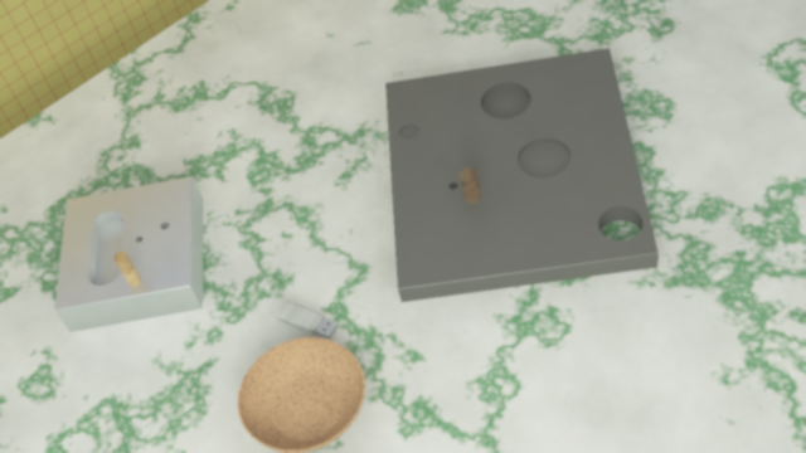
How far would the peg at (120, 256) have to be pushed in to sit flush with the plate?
about 2.9 cm
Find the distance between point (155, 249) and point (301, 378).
about 15.2 cm
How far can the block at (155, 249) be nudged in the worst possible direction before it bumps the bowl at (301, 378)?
about 8.0 cm
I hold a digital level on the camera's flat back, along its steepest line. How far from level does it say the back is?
about 39 deg
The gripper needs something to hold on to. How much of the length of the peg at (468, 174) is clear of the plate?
about 2.5 cm
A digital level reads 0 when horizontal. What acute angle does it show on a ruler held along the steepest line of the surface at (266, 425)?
about 39 deg
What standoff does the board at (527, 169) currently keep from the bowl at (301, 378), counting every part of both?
about 5.9 cm
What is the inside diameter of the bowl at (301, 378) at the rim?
about 8.3 cm
